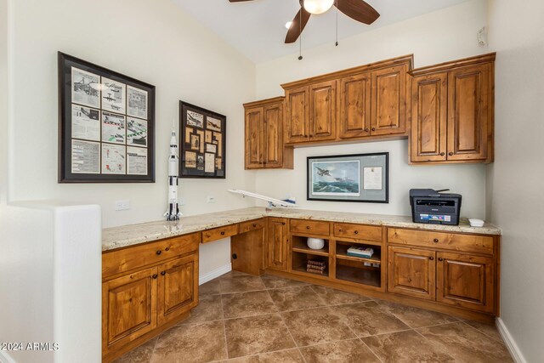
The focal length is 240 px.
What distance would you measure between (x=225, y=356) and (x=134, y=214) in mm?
1516

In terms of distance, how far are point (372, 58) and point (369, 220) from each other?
7.21ft

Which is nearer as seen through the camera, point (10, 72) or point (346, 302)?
point (10, 72)

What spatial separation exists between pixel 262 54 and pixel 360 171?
2.44m

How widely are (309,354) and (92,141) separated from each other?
7.98 feet

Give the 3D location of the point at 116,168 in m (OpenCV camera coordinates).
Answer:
(-1.40, -0.11, 2.16)

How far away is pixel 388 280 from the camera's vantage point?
103 inches

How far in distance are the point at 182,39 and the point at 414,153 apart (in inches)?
118

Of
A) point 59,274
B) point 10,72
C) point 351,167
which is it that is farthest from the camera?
point 351,167

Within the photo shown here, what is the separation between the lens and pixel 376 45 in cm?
322

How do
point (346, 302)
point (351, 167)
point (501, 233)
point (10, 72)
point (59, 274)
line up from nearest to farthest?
point (59, 274)
point (10, 72)
point (501, 233)
point (346, 302)
point (351, 167)

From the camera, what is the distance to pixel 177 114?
2795 mm

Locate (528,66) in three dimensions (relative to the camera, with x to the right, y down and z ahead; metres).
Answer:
(1.78, -0.80, 1.67)

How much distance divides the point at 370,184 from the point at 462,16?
2.15 meters

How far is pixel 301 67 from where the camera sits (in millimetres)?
3797

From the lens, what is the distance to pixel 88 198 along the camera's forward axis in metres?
2.03

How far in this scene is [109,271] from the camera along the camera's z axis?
163 centimetres

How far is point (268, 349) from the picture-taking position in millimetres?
1879

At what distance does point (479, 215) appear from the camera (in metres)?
2.63

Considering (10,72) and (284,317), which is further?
(284,317)

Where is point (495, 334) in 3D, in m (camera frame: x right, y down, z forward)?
(1.92, 1.32, 2.07)

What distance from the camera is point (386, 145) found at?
311cm

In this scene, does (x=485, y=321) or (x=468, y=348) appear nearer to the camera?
(x=468, y=348)
